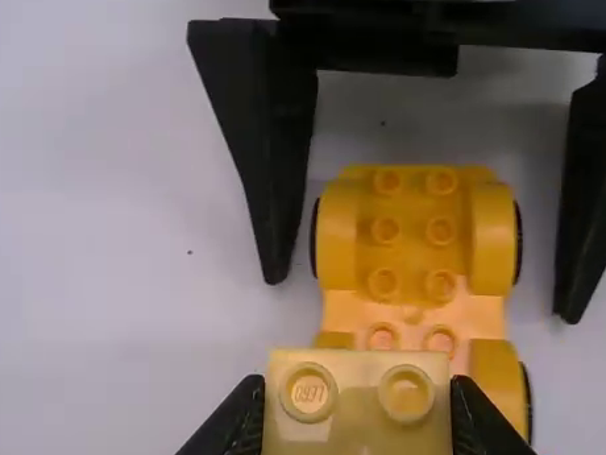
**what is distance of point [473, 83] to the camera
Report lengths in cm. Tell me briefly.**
19.0 cm from the camera.

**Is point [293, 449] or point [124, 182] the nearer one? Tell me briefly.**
Pretty sure it's point [293, 449].

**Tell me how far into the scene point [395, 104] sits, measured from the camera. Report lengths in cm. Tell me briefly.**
The depth is 19.3 cm.

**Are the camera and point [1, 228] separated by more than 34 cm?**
No.

